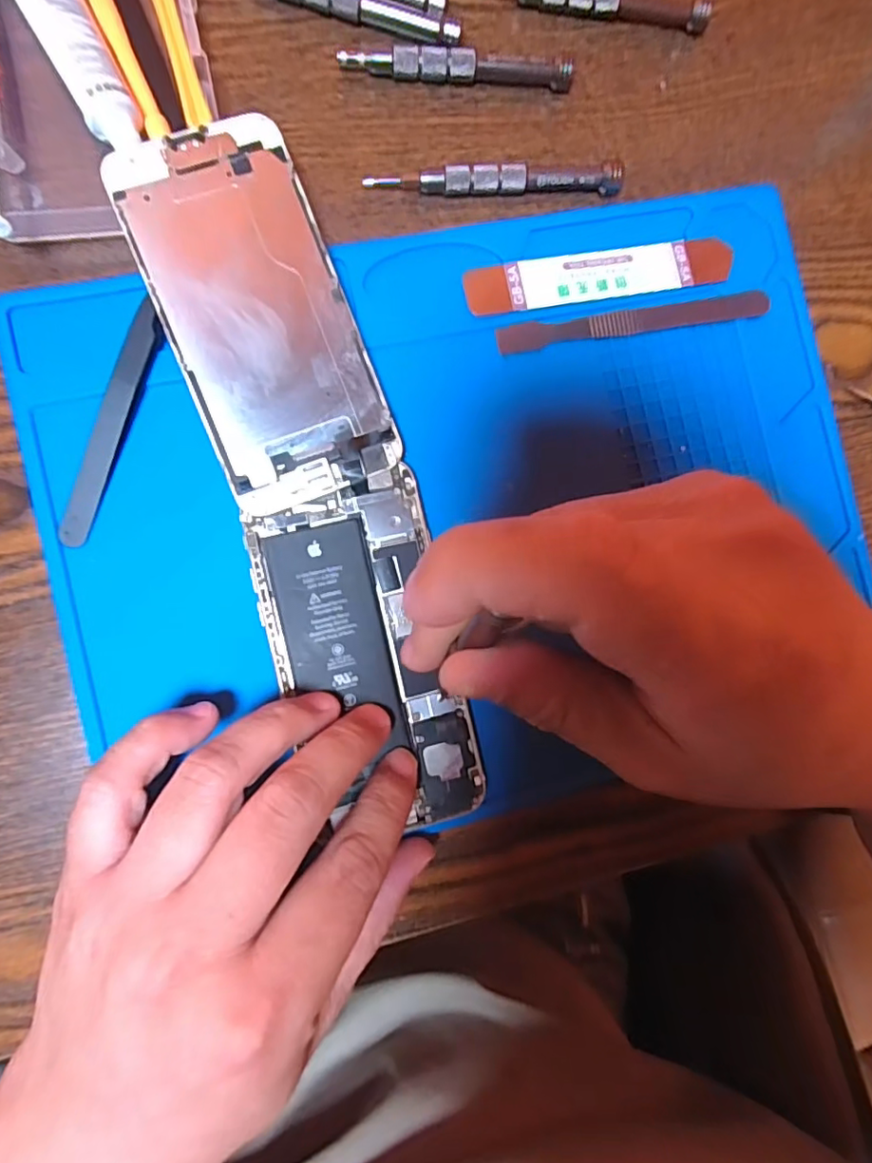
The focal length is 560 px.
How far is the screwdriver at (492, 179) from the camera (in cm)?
22.8
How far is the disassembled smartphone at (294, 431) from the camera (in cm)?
20.7
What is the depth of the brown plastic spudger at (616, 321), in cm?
23.4
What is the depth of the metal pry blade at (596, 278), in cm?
23.3
